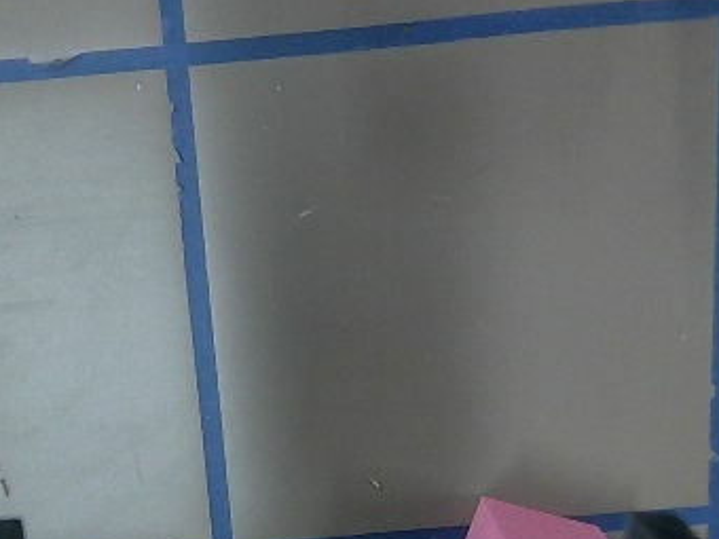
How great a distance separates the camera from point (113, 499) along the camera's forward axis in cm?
46.0

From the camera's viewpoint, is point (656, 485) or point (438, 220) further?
point (656, 485)

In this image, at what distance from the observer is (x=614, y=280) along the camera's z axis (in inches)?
18.21

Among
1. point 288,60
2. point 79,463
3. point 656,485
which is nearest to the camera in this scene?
point 288,60

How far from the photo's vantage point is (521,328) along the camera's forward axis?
1.518 feet

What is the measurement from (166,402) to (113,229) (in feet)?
0.278

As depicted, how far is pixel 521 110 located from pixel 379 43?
69 millimetres

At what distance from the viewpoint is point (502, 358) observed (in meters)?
0.465

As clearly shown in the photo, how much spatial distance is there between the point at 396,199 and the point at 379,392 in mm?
90

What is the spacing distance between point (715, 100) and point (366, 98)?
0.152m

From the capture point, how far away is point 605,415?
476 mm

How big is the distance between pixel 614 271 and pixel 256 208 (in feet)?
0.538

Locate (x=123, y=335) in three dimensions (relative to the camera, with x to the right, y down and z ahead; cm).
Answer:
(-10.8, 3.0, 44.4)

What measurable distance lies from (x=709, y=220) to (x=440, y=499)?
176mm

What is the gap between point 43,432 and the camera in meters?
0.450

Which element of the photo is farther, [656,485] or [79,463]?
[656,485]

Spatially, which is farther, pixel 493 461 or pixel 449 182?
pixel 493 461

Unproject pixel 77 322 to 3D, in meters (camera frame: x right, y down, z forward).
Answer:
(-0.129, 0.024, 0.441)

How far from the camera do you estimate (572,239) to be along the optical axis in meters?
0.456

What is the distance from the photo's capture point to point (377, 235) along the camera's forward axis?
447 millimetres

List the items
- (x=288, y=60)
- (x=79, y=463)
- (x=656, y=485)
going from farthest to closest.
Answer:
(x=656, y=485) > (x=79, y=463) > (x=288, y=60)

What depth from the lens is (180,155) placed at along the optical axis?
430mm

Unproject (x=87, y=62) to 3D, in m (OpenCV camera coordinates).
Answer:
(-0.117, -0.089, 0.418)
